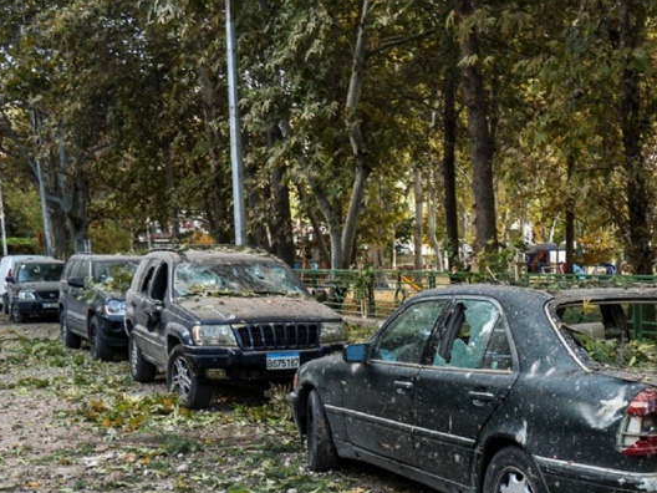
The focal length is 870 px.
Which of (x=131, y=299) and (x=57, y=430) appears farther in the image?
(x=131, y=299)

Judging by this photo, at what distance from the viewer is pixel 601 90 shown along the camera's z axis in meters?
12.4

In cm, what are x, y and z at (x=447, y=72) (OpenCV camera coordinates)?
(288, -420, 2092)

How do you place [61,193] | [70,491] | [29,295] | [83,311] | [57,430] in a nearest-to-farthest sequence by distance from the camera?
[70,491], [57,430], [83,311], [29,295], [61,193]

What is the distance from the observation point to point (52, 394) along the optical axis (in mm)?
11399

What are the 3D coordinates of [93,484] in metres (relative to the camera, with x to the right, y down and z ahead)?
(-1.79, 1.82, 6.71)

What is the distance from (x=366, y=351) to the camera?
20.4 ft

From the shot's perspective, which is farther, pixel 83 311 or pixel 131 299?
pixel 83 311

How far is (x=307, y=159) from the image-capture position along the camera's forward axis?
1902cm

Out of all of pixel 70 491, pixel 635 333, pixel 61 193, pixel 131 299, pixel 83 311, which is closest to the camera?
pixel 635 333

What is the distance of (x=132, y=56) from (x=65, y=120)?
262 centimetres

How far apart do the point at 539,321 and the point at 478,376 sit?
1.61 feet

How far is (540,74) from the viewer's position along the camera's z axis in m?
11.1

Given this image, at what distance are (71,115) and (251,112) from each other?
819 cm

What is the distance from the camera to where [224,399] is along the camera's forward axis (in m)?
10.5

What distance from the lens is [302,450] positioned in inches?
303

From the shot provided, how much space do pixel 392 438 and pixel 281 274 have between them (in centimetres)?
575

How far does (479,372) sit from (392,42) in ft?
50.4

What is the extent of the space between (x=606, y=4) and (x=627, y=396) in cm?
1043

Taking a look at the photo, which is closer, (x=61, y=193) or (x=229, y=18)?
(x=229, y=18)

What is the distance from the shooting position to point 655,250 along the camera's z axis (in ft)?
56.8

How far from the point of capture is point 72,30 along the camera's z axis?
21726 mm

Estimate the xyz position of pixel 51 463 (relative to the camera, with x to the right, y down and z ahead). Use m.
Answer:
(-2.34, 1.84, 7.46)
